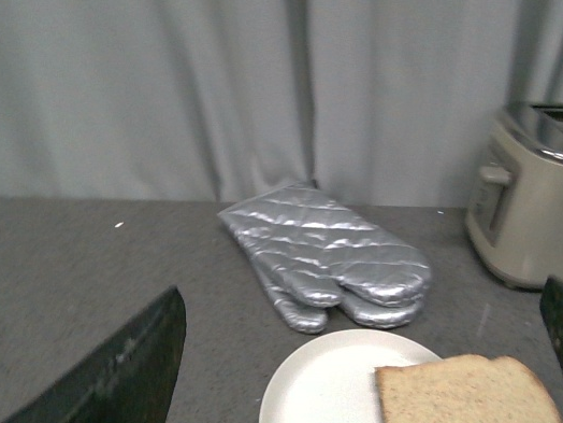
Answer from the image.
> Side offset from my fingertips to the bread at 463,410 (meters)?
Something like 0.116 m right.
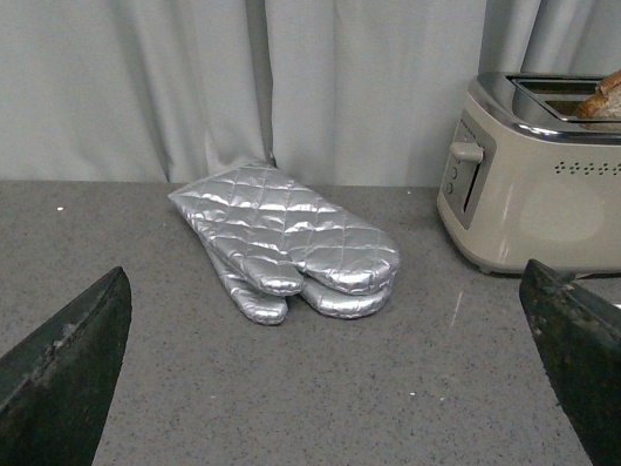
> Side offset from my fingertips to the toaster at 546,184 (meters)?
Something like 0.250 m right.
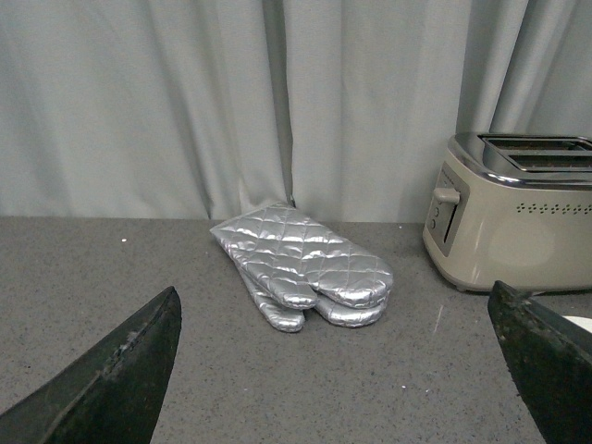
> Side offset from my fingertips to the toaster at 509,219 (meters)?
Something like 0.248 m right.
